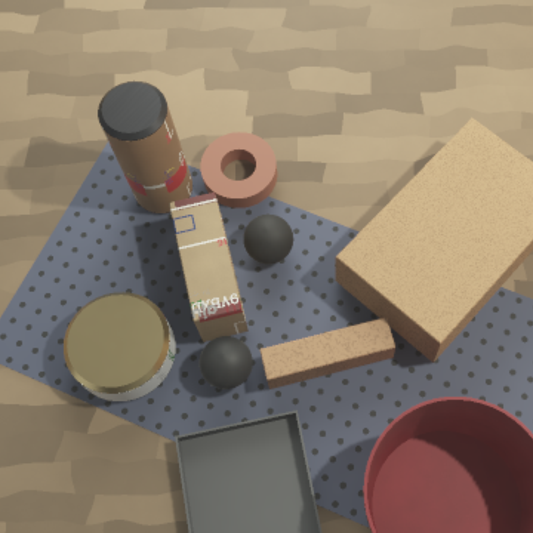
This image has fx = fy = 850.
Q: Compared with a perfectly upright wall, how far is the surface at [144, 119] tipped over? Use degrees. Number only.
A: 89
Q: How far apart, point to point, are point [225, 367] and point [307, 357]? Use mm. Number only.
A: 65
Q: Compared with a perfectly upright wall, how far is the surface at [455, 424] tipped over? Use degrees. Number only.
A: 8
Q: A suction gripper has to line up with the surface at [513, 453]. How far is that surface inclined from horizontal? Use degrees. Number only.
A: 83
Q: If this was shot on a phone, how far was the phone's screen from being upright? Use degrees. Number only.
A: 67
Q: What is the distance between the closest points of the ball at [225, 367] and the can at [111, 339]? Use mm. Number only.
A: 25
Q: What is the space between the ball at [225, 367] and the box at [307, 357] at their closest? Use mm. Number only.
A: 8
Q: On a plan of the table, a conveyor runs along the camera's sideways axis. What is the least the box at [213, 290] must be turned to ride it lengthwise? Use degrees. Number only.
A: 77
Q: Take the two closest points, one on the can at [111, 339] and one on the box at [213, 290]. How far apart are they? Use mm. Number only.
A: 22
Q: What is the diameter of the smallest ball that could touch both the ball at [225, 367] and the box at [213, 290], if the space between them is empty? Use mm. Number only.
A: 7
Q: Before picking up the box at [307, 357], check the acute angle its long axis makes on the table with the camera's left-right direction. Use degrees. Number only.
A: 13
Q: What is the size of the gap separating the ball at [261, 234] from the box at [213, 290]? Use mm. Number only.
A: 13
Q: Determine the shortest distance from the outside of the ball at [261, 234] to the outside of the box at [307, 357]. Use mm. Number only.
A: 75
